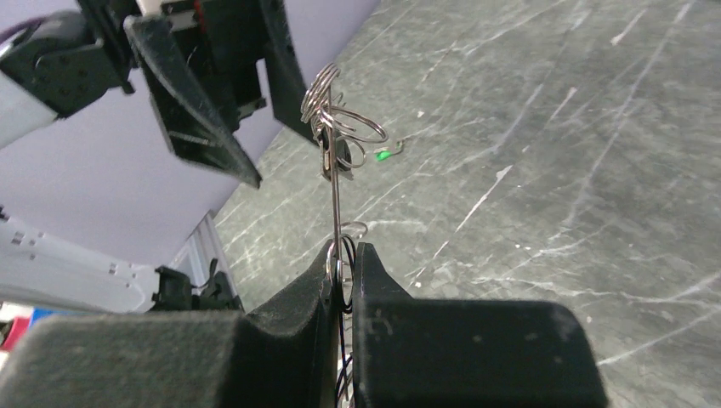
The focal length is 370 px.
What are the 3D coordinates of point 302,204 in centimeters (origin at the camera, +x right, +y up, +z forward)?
(-11.3, -0.4, 64.3)

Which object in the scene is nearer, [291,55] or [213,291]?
[291,55]

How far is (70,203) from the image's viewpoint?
2.274 ft

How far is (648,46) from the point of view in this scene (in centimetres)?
38.5

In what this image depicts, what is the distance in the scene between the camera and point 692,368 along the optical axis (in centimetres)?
26.8

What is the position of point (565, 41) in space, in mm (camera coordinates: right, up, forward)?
(244, 198, 449)

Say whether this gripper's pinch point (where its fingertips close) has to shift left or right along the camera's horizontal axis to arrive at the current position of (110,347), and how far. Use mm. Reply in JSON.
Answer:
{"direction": "left", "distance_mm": 16}

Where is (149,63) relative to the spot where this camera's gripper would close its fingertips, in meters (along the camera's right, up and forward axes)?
(-0.129, 0.105, 0.077)

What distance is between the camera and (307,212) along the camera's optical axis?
627 millimetres

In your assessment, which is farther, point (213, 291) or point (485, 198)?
point (213, 291)

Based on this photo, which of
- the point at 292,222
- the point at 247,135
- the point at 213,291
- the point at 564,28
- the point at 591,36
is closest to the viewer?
the point at 591,36

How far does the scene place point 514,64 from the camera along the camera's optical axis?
0.48 metres

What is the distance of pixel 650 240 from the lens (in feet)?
1.03

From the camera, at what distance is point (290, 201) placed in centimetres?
66.9

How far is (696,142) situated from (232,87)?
40.2 centimetres

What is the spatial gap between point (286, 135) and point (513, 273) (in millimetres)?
557

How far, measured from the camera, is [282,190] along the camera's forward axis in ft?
2.30

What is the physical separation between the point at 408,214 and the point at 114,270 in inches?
15.69

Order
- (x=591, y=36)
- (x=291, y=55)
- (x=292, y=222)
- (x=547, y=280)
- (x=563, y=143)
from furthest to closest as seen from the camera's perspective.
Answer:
(x=292, y=222) > (x=591, y=36) > (x=563, y=143) > (x=547, y=280) > (x=291, y=55)

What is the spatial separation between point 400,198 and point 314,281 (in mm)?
418

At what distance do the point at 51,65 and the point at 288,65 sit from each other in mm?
185

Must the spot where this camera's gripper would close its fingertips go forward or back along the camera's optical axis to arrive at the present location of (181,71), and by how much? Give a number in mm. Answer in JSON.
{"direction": "forward", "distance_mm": 85}

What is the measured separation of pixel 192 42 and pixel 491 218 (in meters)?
0.33

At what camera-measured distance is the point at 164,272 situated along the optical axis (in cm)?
55.5

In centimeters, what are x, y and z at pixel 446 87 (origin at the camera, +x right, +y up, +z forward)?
(11.7, 16.9, 54.3)

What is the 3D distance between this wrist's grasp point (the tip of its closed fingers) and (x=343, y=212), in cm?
42.2

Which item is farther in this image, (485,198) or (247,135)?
(247,135)
